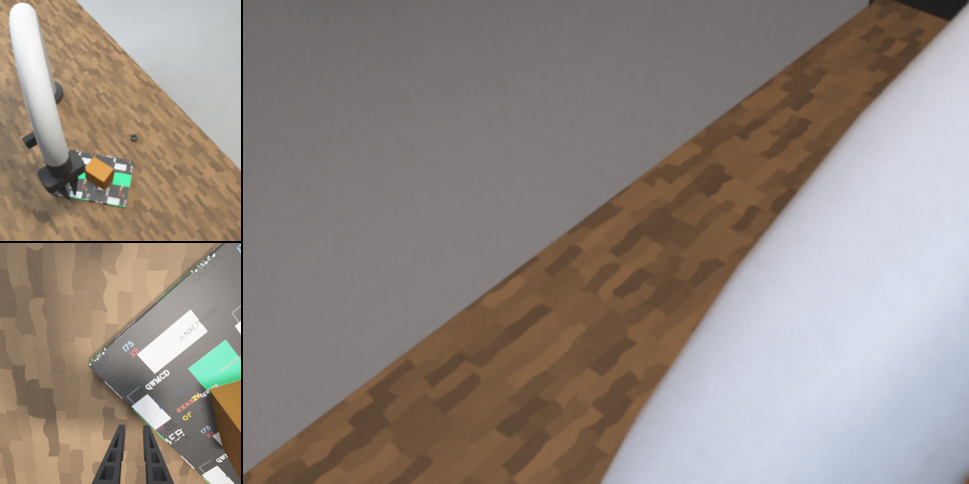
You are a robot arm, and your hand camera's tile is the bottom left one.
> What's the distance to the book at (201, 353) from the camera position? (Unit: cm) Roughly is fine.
16 cm.
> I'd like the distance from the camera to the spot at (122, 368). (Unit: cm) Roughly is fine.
16 cm.
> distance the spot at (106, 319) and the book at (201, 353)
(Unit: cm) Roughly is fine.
7 cm.
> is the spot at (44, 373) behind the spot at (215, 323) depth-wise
Yes.
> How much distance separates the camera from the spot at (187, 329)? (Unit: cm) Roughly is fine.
15 cm.
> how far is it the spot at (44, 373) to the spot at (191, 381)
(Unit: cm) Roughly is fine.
12 cm.
